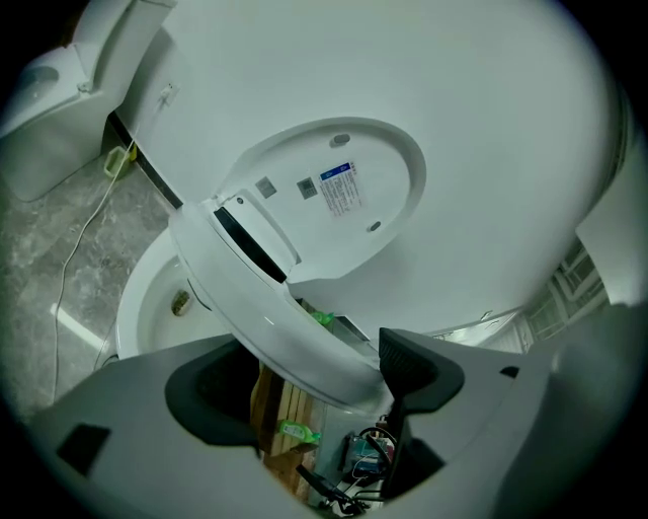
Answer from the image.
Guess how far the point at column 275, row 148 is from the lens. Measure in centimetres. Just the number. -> 32.0
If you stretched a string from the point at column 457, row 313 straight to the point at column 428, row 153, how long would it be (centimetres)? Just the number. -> 137.7
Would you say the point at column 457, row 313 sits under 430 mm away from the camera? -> no
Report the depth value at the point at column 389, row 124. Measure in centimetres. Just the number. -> 26.8
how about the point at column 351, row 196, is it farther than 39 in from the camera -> no
